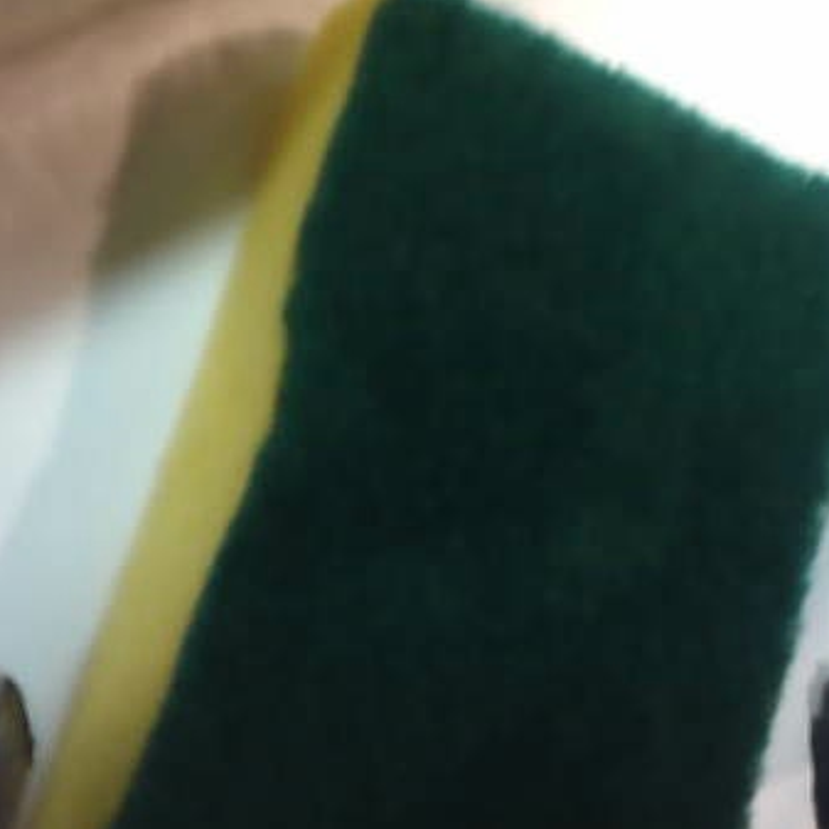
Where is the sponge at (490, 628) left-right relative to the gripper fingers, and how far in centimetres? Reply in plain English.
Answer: Centering the tool tip on the sponge at (490, 628) calls for a sideways translation of 0.6 cm to the right.
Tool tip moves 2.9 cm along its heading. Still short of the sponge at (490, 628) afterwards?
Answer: No.
